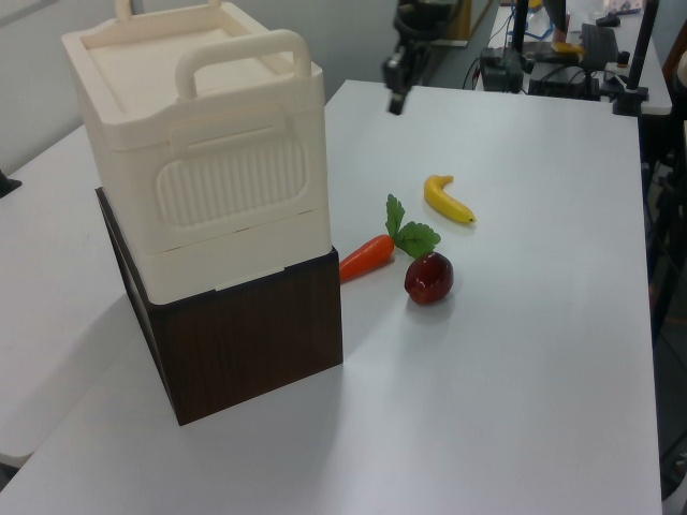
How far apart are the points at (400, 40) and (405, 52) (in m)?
0.02
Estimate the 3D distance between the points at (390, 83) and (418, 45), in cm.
6.7
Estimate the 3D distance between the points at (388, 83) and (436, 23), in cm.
11.0
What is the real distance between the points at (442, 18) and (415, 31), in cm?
4.1
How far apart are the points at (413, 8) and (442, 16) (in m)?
0.04
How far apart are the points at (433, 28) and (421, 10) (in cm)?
3.1
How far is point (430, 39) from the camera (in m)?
0.92
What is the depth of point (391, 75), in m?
0.94
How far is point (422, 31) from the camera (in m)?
0.91
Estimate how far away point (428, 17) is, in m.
0.90
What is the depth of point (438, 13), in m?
0.90
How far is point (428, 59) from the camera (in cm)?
100.9
